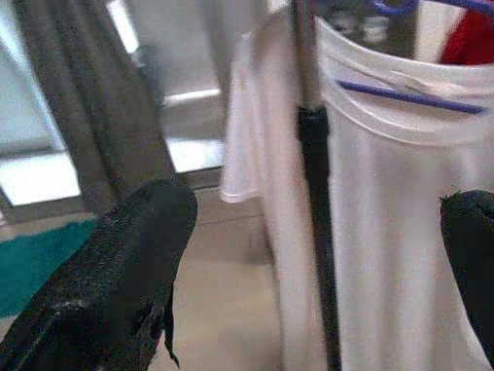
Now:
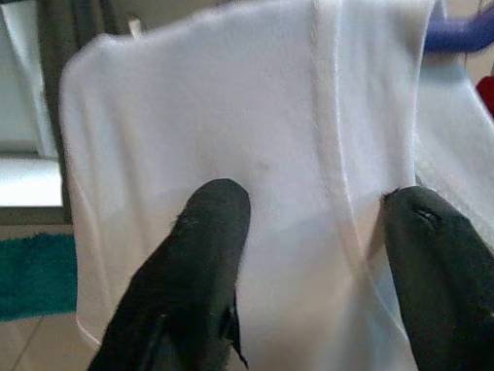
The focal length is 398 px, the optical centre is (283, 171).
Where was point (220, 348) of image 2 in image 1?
on the gripper
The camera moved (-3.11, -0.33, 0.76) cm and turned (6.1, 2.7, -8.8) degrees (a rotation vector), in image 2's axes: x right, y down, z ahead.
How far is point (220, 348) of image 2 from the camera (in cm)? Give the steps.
Same point in image 1: it moves with the camera, so can't triangulate
Depth by eye ~ 6.8 cm
